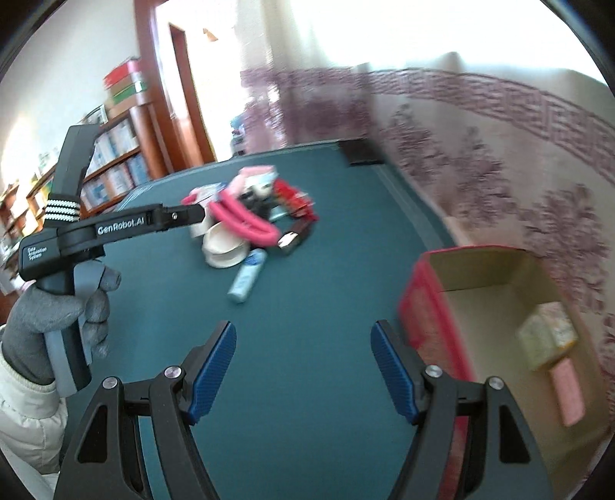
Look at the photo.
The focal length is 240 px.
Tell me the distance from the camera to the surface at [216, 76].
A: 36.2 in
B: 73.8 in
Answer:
B
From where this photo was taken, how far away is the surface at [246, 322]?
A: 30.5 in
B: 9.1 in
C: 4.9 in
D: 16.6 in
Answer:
B
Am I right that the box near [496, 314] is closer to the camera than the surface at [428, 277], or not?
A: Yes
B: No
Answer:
B
